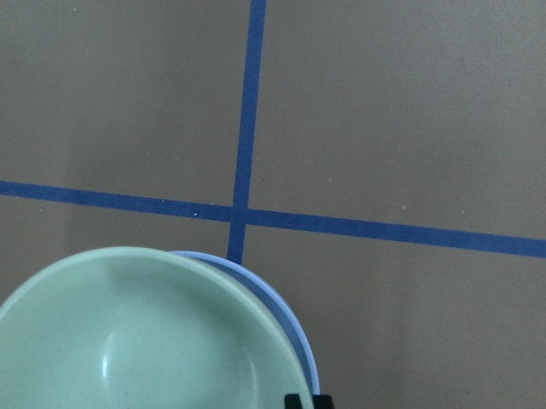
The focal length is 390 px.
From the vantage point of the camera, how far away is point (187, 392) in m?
0.20

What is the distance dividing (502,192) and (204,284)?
17.3 centimetres

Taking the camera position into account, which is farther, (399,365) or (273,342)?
(399,365)

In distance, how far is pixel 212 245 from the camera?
0.25 metres

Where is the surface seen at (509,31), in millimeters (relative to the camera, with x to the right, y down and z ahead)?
(136, -99, 225)

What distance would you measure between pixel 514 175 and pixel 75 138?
27.8 cm

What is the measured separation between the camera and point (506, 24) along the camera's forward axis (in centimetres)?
22.5

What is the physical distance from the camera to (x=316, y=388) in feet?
0.71

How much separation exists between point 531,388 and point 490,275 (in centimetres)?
6.5

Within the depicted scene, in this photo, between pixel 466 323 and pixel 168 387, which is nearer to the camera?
pixel 168 387

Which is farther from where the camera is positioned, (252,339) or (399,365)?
(399,365)

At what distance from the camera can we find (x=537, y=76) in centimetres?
22.1

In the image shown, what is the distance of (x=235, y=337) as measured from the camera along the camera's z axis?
0.629 ft

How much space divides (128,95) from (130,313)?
0.15 metres

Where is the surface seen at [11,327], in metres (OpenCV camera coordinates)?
(-0.119, 0.056, 0.177)

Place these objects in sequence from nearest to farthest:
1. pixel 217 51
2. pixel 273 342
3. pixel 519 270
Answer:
pixel 273 342 < pixel 519 270 < pixel 217 51

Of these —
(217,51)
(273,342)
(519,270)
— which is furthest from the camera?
(217,51)

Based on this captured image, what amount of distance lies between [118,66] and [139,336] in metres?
0.18

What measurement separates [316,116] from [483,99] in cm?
9.6

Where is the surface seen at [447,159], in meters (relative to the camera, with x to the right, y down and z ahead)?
(0.101, -0.025, 0.228)

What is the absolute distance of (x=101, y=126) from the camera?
0.874 ft

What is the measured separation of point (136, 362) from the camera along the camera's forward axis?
0.643ft

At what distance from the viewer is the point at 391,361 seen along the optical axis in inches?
9.06
